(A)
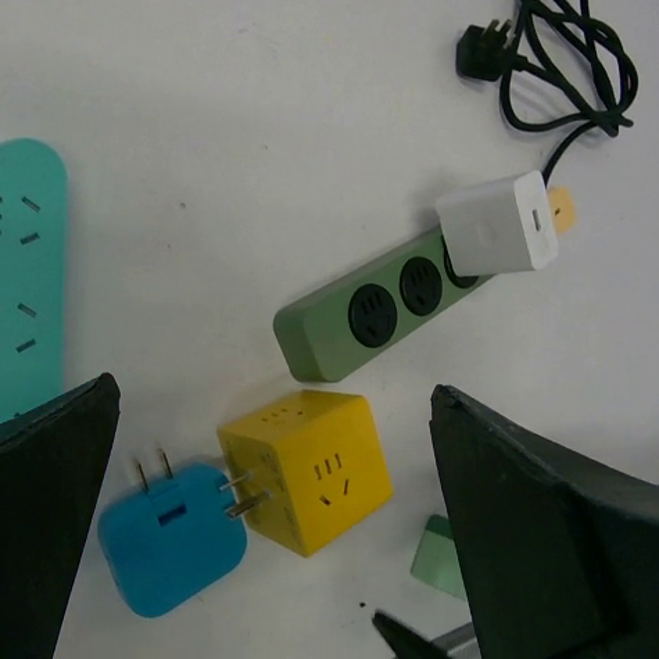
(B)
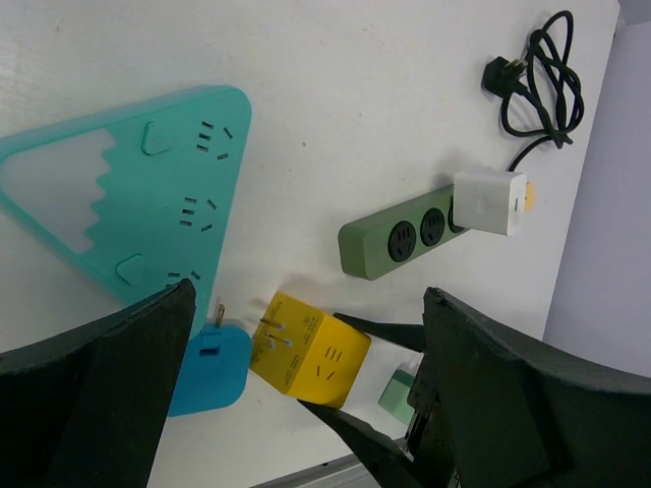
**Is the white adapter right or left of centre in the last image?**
right

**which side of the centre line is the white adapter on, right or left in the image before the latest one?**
right

